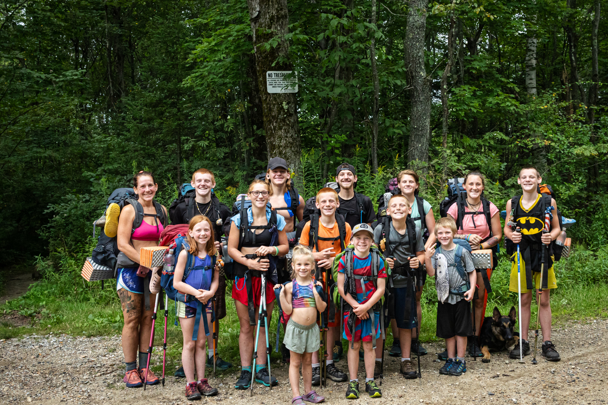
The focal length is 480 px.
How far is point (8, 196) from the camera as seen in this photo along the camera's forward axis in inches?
503

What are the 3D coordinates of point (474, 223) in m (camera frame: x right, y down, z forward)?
(1.90, 0.23, 5.33)

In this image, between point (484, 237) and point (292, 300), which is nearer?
point (292, 300)

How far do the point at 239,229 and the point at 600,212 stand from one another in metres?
10.1

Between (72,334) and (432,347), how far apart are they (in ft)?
16.2

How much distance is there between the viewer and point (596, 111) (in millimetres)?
15390

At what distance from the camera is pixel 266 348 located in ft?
16.4

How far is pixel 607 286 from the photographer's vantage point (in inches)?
333

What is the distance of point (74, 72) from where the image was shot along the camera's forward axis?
12.0 meters

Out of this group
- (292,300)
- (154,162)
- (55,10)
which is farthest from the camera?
(55,10)

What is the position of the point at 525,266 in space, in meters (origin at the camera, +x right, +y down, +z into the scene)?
(2.52, 0.72, 5.42)

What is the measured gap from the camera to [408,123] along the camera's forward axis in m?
10.9

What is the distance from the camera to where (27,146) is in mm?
12252

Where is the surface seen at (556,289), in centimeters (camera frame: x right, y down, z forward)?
(439, 151, 828)

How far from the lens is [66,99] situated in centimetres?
1248

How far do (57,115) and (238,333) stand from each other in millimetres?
8552

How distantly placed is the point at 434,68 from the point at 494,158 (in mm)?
2338

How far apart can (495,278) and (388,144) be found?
3.90m

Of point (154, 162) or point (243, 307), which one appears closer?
point (243, 307)

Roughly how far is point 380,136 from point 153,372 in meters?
6.92

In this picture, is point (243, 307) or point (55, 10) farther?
point (55, 10)

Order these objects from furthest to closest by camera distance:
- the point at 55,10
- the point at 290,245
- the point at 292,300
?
the point at 55,10 → the point at 290,245 → the point at 292,300

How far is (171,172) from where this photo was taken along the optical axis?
12349mm
